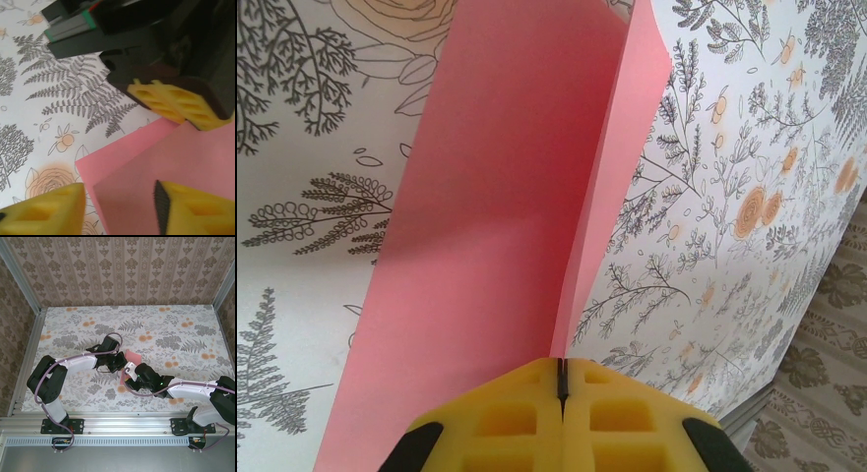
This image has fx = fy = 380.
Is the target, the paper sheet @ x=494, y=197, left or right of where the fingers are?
left

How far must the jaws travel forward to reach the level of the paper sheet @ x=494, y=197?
approximately 4.9 cm

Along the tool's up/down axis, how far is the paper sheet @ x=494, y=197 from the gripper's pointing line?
up: 2.9 cm

